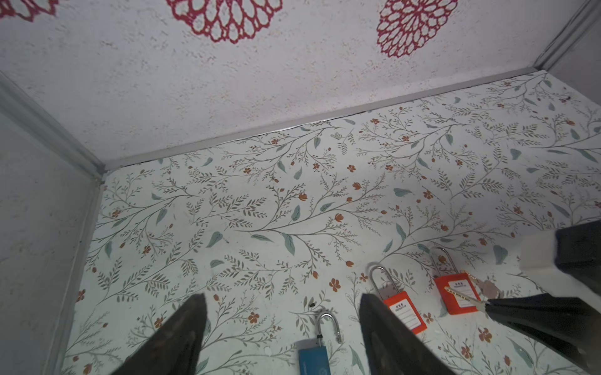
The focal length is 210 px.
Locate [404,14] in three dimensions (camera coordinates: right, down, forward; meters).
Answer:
(0.241, -0.316, 0.414)

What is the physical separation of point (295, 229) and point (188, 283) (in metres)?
0.187

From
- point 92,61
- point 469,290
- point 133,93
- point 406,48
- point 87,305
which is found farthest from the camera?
point 406,48

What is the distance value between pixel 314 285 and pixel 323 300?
0.023 m

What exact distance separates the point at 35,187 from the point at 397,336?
561 millimetres

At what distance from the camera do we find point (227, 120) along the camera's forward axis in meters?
0.491

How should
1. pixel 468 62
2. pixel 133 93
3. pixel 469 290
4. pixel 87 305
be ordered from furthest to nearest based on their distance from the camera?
pixel 468 62, pixel 133 93, pixel 87 305, pixel 469 290

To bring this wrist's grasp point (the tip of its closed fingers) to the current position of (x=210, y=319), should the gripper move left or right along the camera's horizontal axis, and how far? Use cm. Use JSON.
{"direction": "left", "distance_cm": 10.2}

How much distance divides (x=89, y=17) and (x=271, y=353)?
510 mm

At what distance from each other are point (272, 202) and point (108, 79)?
0.349 metres

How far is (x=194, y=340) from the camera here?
8.2 centimetres

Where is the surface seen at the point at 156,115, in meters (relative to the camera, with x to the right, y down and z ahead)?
(-0.260, -0.137, 0.438)

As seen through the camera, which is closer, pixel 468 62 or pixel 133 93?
pixel 133 93

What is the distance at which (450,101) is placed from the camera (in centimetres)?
51.4

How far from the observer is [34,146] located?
381mm

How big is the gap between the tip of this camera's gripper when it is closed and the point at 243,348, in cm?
25.1

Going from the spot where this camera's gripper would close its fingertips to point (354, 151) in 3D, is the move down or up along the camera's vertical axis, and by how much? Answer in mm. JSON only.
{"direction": "up", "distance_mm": 118}

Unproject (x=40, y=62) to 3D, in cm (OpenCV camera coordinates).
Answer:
(-37.7, -18.1, 32.6)

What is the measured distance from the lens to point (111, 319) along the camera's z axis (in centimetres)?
30.9

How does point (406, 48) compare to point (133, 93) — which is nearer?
point (133, 93)

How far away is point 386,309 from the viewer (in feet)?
0.259

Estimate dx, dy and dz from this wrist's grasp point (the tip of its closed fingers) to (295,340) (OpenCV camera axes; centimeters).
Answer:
(1.9, 14.7, 19.1)

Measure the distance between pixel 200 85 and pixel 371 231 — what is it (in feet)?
1.341

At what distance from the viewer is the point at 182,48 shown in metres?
0.361

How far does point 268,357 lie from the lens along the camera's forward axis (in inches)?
10.94

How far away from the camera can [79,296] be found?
0.327 meters

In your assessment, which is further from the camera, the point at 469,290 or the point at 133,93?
the point at 133,93
